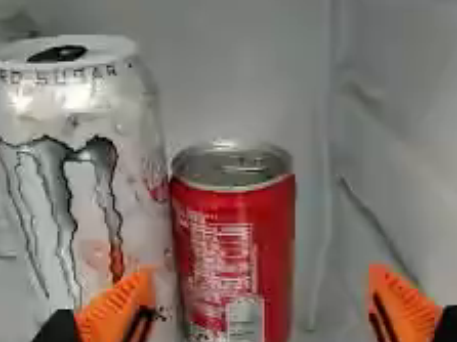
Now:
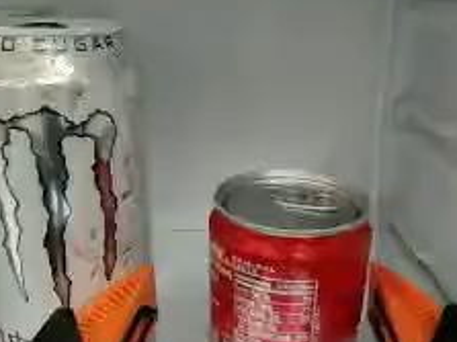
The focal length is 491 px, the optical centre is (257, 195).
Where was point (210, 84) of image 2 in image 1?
[171, 62]
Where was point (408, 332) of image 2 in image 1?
on the gripper
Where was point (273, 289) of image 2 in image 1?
[220, 232]
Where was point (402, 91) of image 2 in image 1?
[344, 58]
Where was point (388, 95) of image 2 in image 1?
[333, 62]
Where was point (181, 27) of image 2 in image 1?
[140, 12]
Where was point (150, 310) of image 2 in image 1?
on the gripper
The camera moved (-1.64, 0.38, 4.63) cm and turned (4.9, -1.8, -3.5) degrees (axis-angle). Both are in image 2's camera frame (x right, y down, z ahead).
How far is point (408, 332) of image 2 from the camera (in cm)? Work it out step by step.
Same point in image 1: it moves with the camera, so can't triangulate
Estimated depth ≈ 15.1 cm
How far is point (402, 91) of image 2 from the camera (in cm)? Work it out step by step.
Same point in image 1: (344, 58)
Lens distortion: small
Without the rotation = (344, 58) rotated by (-4.9, 1.8, 3.5) degrees = (365, 107)
Disparity in x = 365 - 402 = -37 px
Pixels from centre = 365 - 257 = 108 px
Depth = (focal length · move right - pixels from centre · move ahead) / disparity = (491 · (-1.64) - 108 · 4.63) / (-37) = (-805.24 - 500.04) / (-37) = -1305.28 / (-37) = 35.3 cm
